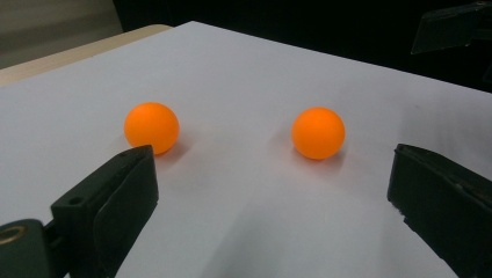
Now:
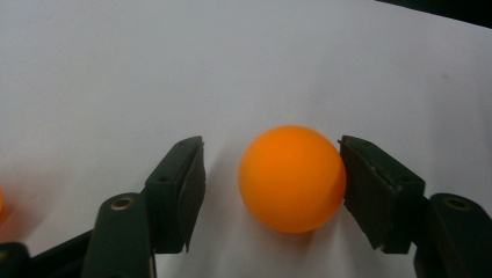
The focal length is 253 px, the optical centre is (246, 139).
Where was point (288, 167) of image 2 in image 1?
[316, 118]
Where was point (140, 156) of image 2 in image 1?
[235, 129]
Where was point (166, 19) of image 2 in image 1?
[241, 69]
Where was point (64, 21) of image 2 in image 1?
[183, 67]
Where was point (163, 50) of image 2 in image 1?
[241, 84]
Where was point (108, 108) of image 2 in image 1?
[214, 108]
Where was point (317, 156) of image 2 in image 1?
[330, 115]
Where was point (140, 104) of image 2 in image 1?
[232, 107]
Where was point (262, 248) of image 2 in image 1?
[301, 169]
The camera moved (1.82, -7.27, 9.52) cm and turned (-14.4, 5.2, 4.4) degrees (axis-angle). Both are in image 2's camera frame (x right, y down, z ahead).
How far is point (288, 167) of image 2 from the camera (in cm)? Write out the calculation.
Same point in image 1: (316, 118)
Lens distortion: small
Without the rotation = (316, 118) rotated by (14.4, -5.2, -4.4) degrees = (291, 48)
Shift in y = 48 - 167 = -119 px
Pixels from centre = 48 - 139 = -91 px
Depth = (focal length * move down - pixels from centre * move ahead) / shift = (253 * (-7.27) - (-91) * 9.52) / (-119) = (-1839.31 - (-866.32)) / (-119) = -972.99 / (-119) = 8.2 cm
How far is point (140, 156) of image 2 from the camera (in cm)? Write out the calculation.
Same point in image 1: (235, 129)
Lens distortion: small
Without the rotation = (235, 129) rotated by (14.4, -5.2, -4.4) degrees = (207, 65)
Shift in y = 65 - 156 = -91 px
Pixels from centre = 65 - 139 = -74 px
Depth = (focal length * move down - pixels from centre * move ahead) / shift = (253 * (-7.27) - (-74) * 9.52) / (-91) = (-1839.31 - (-704.48)) / (-91) = -1134.83 / (-91) = 12.5 cm
